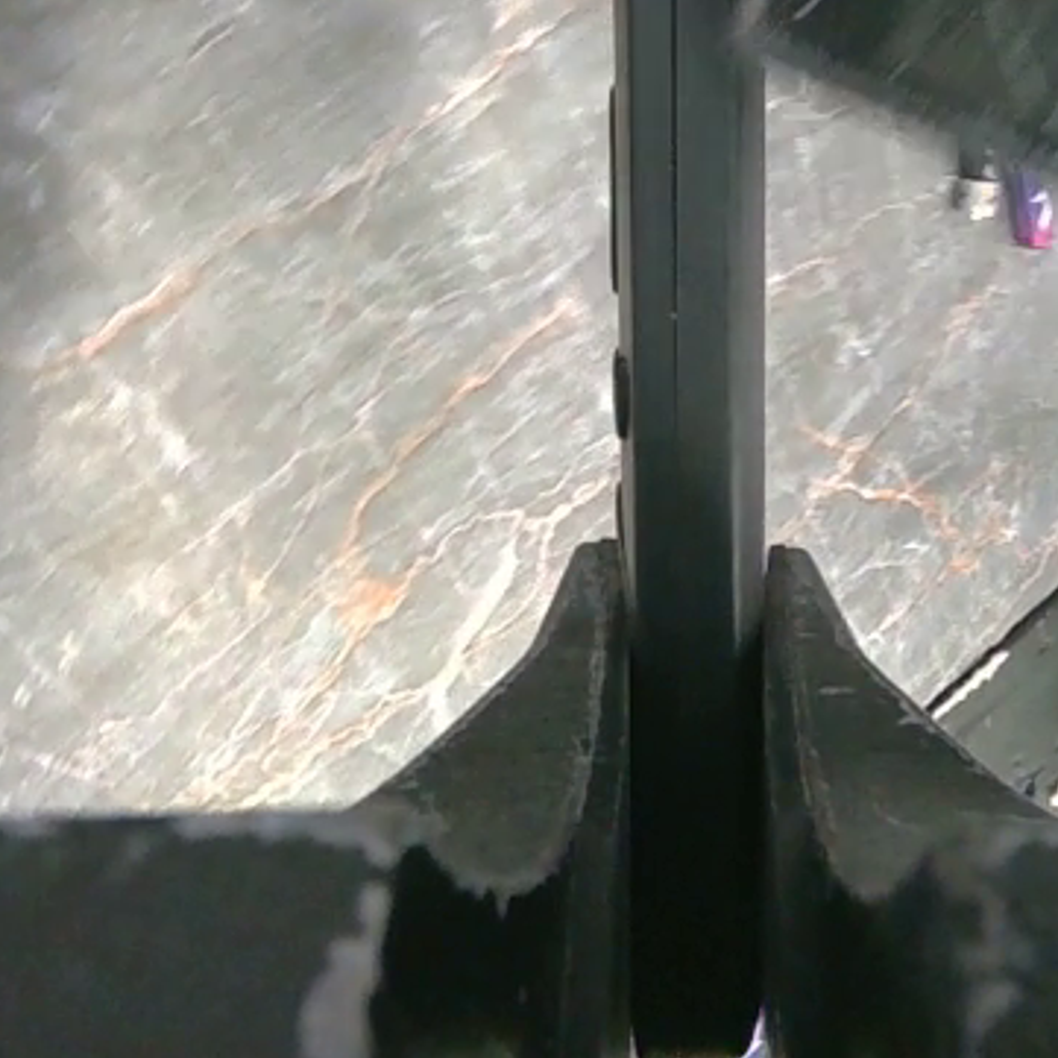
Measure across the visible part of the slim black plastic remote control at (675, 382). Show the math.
Physical span ≈ 1.2 cm
Opposite edges: (616, 382), (763, 382)
Apparent span = 763 - 616 = 147 px
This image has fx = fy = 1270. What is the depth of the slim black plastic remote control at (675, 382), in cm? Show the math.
Depth = focal length * physical span / apparent span = 1270 * 1.2 / 147 = 10.4 cm
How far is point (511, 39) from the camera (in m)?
0.23
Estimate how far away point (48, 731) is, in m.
0.20
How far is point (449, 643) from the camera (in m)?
0.25
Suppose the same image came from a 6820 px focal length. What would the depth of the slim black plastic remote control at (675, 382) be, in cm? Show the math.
Depth = focal length * physical span / apparent span = 6820 * 1.2 / 147 = 55.7 cm
